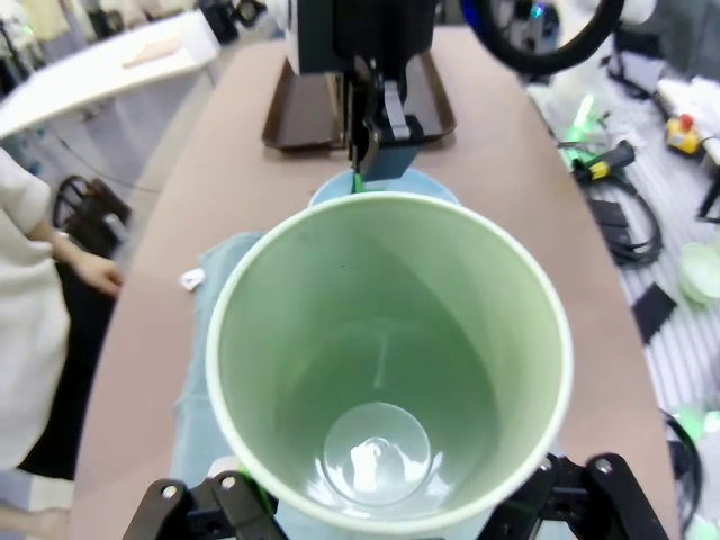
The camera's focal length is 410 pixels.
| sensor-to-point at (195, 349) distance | 388 millimetres |
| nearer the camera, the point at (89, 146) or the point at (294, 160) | the point at (294, 160) |
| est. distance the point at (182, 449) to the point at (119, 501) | 101 millimetres |
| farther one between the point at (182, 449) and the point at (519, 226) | the point at (519, 226) |
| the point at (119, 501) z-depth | 303 millimetres |
